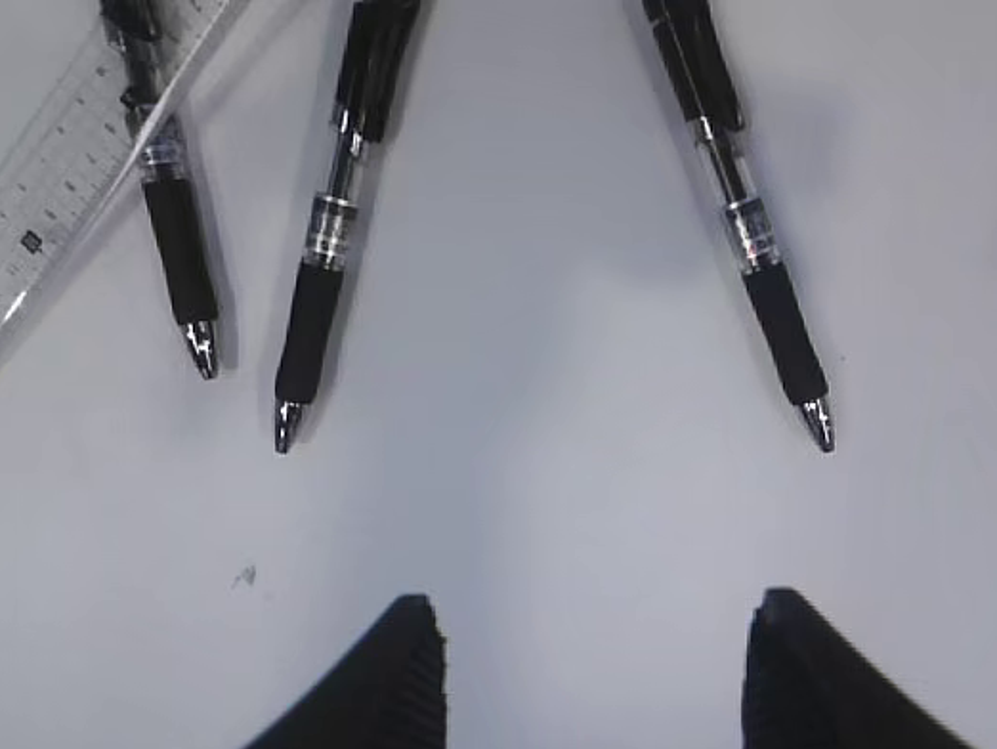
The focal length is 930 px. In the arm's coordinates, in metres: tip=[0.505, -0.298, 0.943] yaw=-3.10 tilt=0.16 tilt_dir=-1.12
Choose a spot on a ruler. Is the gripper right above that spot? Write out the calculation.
Ruler: pixel (63, 171)
Going straight down, the gripper lands at: (610, 366)
Error right in the picture: about -0.147 m
Error up in the picture: about 0.053 m
Picture right, in the arm's axes = (cos(yaw), sin(yaw)) = (cos(-3.10), sin(-3.10)) = (-0.999, -0.042)
Picture up, in the arm's axes = (-sin(yaw), cos(yaw)) = (0.042, -0.999)
Move = error right * picture right + error up * picture up = -0.147 * (-0.999, -0.042) + 0.053 * (0.042, -0.999) = (0.149, -0.047) m
Goal = tip + move = (0.505, -0.298) + (0.149, -0.047) = (0.654, -0.345) m
Distance to move = sqrt(0.149^2 + (-0.047)^2) = 0.156 m
Lined up (within 0.02 m)? 0.156 >= 0.02, so no
